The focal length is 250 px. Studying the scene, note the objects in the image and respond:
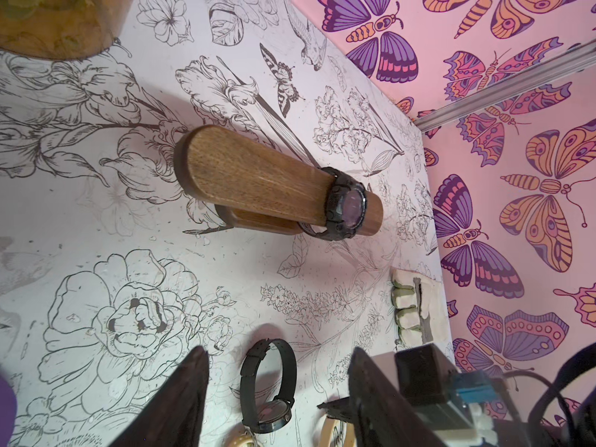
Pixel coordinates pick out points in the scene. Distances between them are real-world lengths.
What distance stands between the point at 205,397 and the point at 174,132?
0.224m

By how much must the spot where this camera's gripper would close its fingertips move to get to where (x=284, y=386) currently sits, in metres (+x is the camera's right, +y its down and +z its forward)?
(-0.008, 0.109, 0.166)

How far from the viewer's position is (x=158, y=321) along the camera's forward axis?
196 millimetres

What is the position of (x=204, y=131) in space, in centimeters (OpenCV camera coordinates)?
(-6.1, -5.6, 15.6)

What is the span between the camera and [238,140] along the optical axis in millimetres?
174

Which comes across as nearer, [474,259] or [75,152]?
[75,152]

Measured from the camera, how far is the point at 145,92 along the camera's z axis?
0.706 feet

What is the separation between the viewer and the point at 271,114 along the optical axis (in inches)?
12.97

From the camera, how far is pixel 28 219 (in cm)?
15.0

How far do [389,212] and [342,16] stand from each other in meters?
0.368

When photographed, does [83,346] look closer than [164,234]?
Yes

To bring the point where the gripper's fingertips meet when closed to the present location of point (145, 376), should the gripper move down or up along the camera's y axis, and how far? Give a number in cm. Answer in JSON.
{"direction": "down", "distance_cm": 6.0}

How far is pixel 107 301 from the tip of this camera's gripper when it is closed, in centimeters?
15.3

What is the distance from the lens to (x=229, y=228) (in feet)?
0.841

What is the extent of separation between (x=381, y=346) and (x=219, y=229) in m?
0.343

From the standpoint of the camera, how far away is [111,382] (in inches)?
6.66

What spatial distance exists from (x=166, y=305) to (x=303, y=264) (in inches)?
6.76

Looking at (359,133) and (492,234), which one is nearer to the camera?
(359,133)

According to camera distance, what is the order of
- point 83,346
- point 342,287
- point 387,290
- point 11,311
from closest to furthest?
point 11,311, point 83,346, point 342,287, point 387,290

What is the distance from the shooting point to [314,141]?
0.389m

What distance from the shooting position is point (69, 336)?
15.6 centimetres

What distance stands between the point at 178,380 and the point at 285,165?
162 millimetres

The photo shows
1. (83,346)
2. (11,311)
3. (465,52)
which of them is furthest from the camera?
(465,52)

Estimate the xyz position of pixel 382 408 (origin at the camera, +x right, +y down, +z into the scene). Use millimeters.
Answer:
(22, 47, 70)

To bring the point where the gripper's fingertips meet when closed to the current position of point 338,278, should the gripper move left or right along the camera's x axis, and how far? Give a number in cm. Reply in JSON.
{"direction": "right", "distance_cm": 6.4}

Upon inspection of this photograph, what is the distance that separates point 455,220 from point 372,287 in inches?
17.84

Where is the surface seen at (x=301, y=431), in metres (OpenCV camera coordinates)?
(0.003, 0.219, 0.286)
